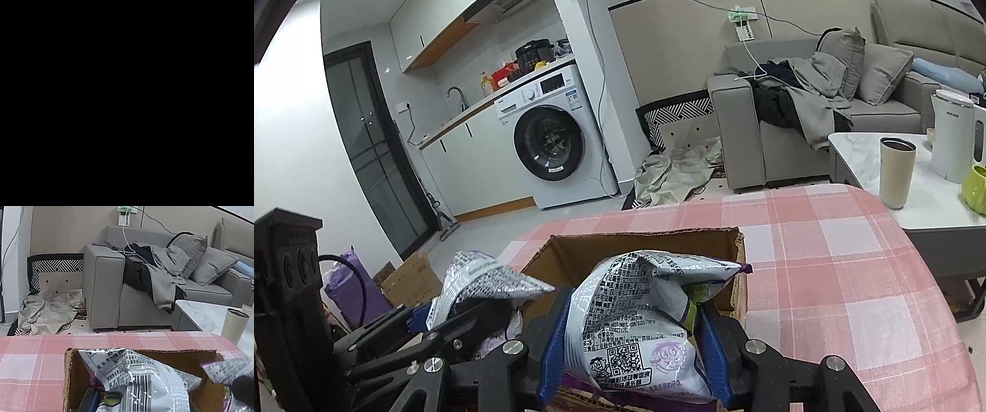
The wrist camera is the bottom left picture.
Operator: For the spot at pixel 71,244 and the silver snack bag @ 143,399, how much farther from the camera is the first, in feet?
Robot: 7.0 feet
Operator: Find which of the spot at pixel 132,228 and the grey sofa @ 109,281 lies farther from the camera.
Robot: the spot at pixel 132,228
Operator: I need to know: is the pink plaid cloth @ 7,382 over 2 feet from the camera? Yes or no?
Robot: no
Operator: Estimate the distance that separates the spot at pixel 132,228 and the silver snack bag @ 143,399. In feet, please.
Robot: 7.7 feet
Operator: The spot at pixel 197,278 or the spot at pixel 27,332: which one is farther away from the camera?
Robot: the spot at pixel 197,278
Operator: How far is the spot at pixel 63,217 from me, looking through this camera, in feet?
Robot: 6.8 feet
